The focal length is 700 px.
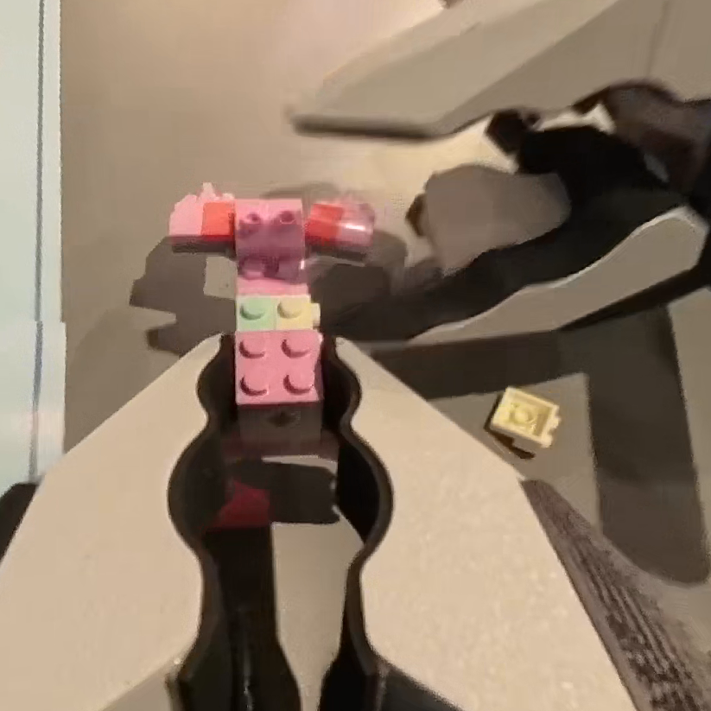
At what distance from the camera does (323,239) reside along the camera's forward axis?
171 millimetres

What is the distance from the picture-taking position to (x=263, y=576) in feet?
0.531

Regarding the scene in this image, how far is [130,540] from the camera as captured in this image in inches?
3.20

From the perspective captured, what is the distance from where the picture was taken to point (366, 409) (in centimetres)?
11.1

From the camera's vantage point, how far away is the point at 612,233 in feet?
0.598

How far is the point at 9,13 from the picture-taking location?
21.7 centimetres

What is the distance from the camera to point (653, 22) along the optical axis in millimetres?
138

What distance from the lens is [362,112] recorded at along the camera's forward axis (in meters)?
0.131
